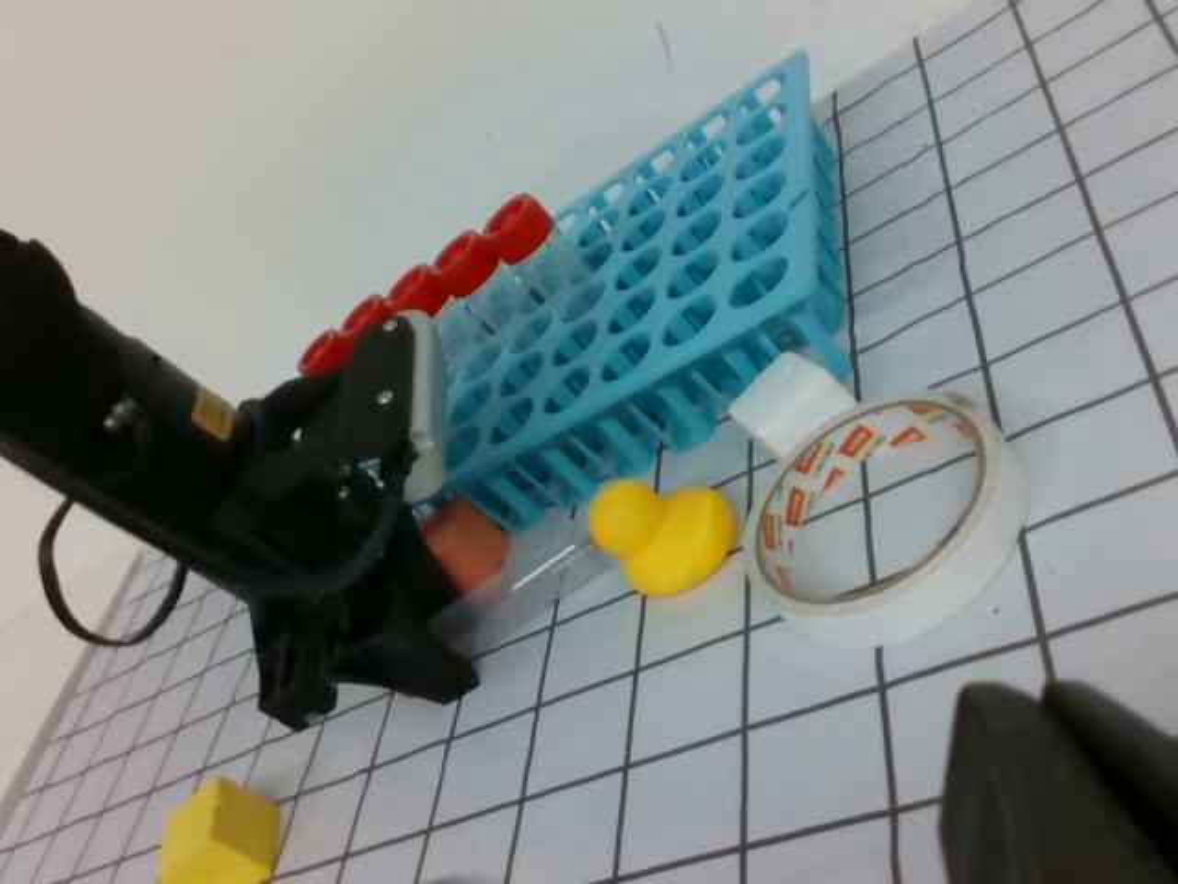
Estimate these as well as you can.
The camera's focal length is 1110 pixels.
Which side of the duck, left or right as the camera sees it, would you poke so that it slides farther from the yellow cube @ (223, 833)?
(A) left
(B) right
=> (A) left
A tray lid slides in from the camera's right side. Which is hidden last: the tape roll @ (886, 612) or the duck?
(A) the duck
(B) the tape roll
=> (A) the duck
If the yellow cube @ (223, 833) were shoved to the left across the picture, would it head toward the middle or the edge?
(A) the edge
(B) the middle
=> (A) the edge
